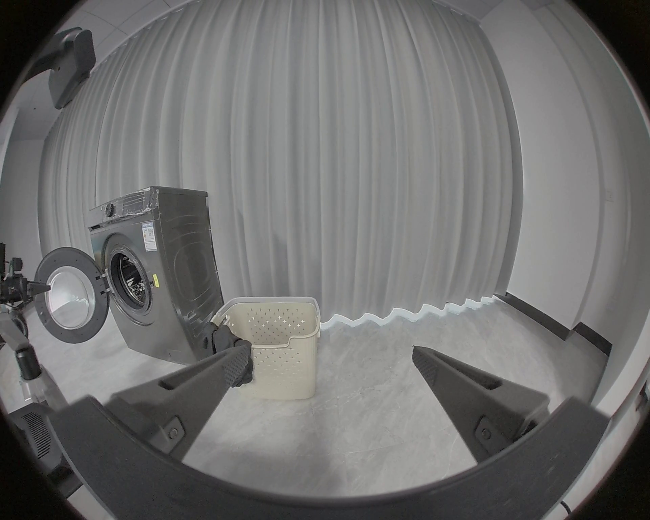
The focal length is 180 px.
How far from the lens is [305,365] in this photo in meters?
0.519

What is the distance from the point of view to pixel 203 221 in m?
0.804

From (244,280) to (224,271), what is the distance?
0.445 ft

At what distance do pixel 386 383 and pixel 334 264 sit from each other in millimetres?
645

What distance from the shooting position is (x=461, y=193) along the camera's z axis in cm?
86.3

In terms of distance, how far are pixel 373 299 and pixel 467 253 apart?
72.4 centimetres

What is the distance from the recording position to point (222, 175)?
2.725ft

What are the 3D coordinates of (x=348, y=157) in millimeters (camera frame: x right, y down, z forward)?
(118, -514, 811)

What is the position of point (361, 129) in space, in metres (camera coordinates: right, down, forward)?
(0.184, -0.660, 0.761)

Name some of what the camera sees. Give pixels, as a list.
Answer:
- basket (284,339)

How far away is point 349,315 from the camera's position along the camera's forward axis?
1.073m

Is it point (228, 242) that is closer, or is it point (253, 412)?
point (253, 412)

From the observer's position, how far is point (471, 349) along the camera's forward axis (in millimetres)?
744

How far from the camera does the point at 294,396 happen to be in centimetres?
57.0

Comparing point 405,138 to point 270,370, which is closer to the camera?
point 270,370

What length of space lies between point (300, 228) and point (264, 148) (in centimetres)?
47.4

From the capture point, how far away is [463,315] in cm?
106.0

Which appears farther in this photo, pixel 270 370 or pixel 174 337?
pixel 174 337
